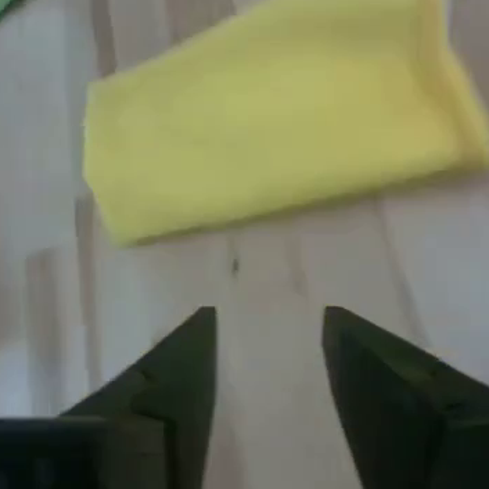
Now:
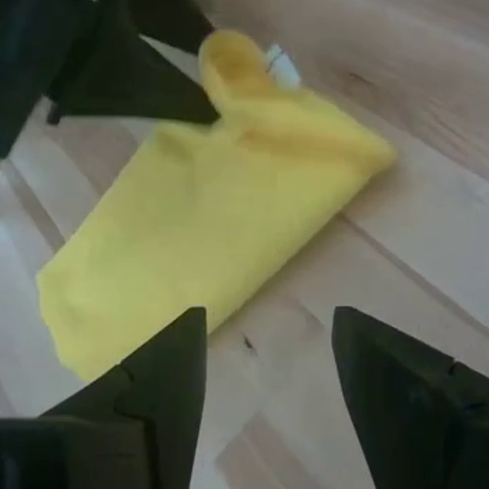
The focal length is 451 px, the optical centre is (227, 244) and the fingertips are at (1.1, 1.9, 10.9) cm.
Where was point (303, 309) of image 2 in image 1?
[292, 259]
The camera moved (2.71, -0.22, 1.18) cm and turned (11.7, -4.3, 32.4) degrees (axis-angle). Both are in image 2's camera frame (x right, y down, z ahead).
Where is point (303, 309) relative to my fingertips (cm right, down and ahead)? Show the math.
Match in image 1: (292, 259)
Lens distortion: small
With the camera's turn undone = (292, 259) rotated by (-11.7, 4.3, -32.4) degrees = (351, 300)
Disparity in x = 351 - 303 = 48 px
Pixels from centre = 351 - 227 = 124 px
Depth = (focal length * move right - pixels from centre * move ahead) / disparity = (451 * 2.71 - 124 * 1.18) / 48 = (1222.21 - 146.32) / 48 = 1075.89 / 48 = 22.4 cm
Right of the camera = (x - centre x) * depth / focal length = (303 - 227) * 22.4 / 451 = 3.8 cm
Down from the camera = (y - centre y) * depth / focal length = (309 - 244) * 22.4 / 451 = 3.2 cm
From the fingertips = (right, down, depth) - fingertips = (3.8, 3.2, 22.4) - (1.1, 1.9, 10.9) = (2.7, 1.3, 11.5) cm
Between the fingers? no
